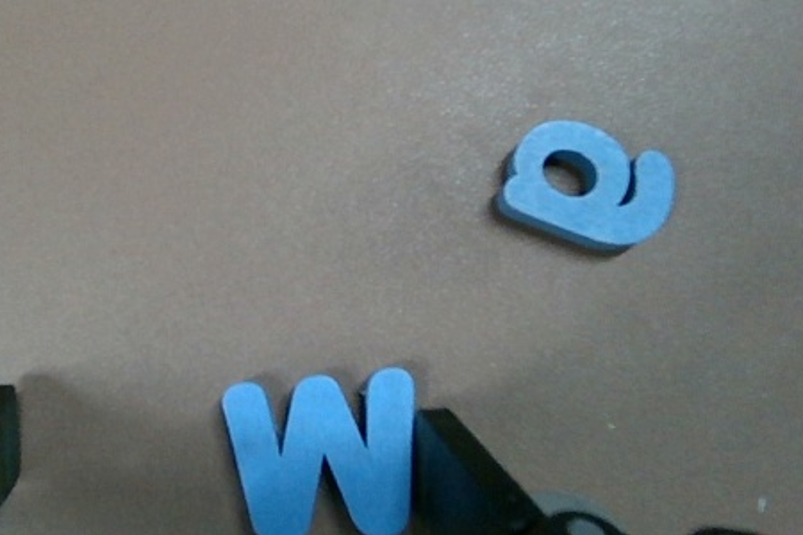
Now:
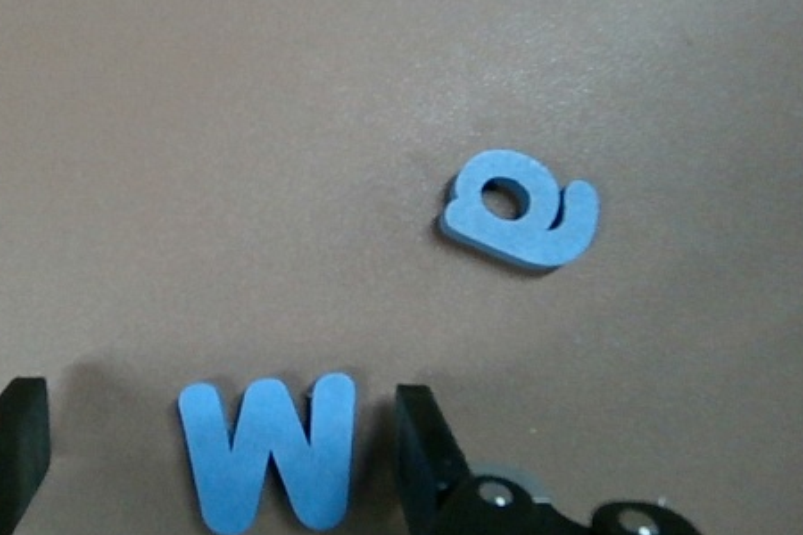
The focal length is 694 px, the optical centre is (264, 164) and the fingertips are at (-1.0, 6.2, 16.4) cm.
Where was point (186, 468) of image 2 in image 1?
[233, 475]
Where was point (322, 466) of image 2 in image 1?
[380, 470]
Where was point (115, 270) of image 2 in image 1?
[149, 264]
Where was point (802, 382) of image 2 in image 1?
out of view
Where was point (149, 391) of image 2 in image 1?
[189, 393]
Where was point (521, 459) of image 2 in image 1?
[599, 458]
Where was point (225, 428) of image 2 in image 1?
[274, 431]
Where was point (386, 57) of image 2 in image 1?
[431, 28]
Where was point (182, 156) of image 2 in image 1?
[216, 140]
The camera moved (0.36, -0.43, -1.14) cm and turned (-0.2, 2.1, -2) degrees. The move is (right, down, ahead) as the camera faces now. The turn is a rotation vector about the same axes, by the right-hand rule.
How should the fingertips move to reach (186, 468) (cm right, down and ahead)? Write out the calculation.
In image 1: (233, 475)
Lens distortion: small
Corrected for the turn = (233, 475) rotated by (0.2, -2.1, 2) degrees = (197, 471)
Disparity in x = 197 − 186 = 11 px
Pixels from centre = 197 − 264 = -67 px
Depth = (focal length × move right − pixels from centre × move ahead) / disparity = (694 × 0.36 − (-67) × (-1.14)) / 11 = (249.84 − 76.38) / 11 = 173.46 / 11 = 15.8 cm
Right of the camera = (x − centre x) × depth / focal length = (186 − 264) × 15.8 / 694 = -1.8 cm
Down from the camera = (y − centre y) × depth / focal length = (468 − 164) × 15.8 / 694 = 6.9 cm
From the fingertips = (right, down, depth) − fingertips = (-1.8, 6.9, 15.8) − (-1.0, 6.2, 16.4) = (-0.8, 0.7, -0.6) cm
Between the fingers? yes
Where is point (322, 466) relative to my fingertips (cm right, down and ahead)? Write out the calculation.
In image 1: (380, 470)
Lens distortion: small, but there's too little parallax to triangulate reliably
Estimated depth ≈ 14.9 cm
Right of the camera = (x − centre x) × depth / focal length = (322 − 264) × 14.9 / 694 = 1.2 cm
Down from the camera = (y − centre y) × depth / focal length = (466 − 164) × 14.9 / 694 = 6.5 cm
From the fingertips = (right, down, depth) − fingertips = (1.2, 6.5, 14.9) − (-1.0, 6.2, 16.4) = (2.2, 0.3, -1.5) cm
Between the fingers? maybe
